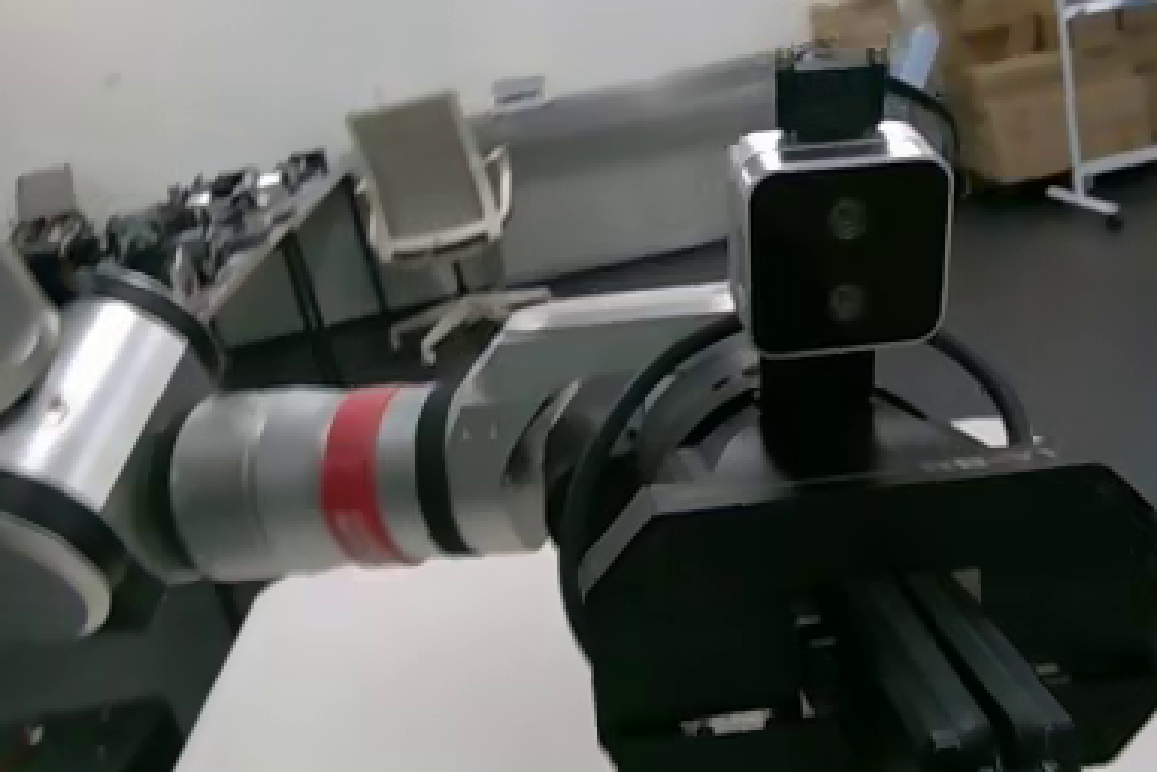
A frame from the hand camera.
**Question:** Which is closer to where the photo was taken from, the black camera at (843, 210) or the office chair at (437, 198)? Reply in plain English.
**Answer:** Depth-wise, of the black camera at (843, 210) and the office chair at (437, 198), the nearer is the black camera.

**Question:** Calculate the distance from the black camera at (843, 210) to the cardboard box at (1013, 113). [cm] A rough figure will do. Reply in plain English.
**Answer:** The real-world distance between the black camera at (843, 210) and the cardboard box at (1013, 113) is approximately 477 cm.

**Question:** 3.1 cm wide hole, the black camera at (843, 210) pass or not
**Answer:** No.

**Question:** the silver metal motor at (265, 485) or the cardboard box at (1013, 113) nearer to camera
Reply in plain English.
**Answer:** In the comparison between the silver metal motor at (265, 485) and the cardboard box at (1013, 113), the closer to the camera is the silver metal motor.

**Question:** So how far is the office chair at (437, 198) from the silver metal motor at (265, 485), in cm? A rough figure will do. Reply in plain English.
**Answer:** The straight-line distance between the office chair at (437, 198) and the silver metal motor at (265, 485) is 383 cm.

